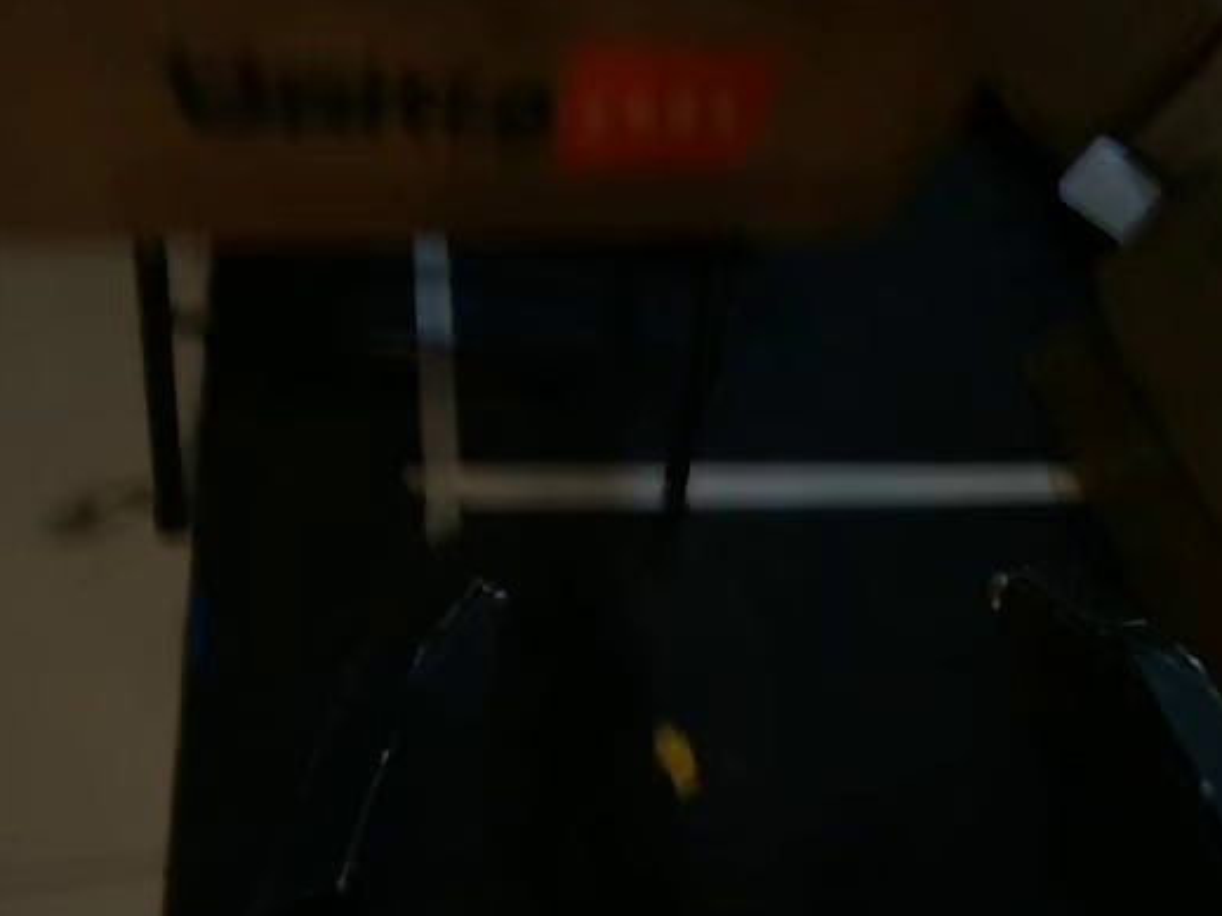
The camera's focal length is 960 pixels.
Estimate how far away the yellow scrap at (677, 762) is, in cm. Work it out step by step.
True size ≈ 6.1 cm
Edge pixels: (664, 723), (689, 799)
Apparent size = √((689 - 664)² + (799 - 723)²) = 80 px
Depth = focal length · true size / apparent size = 960 · 6.1 / 80 = 73.2 cm
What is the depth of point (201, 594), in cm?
70.9
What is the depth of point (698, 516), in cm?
85.1
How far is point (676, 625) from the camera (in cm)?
80.6
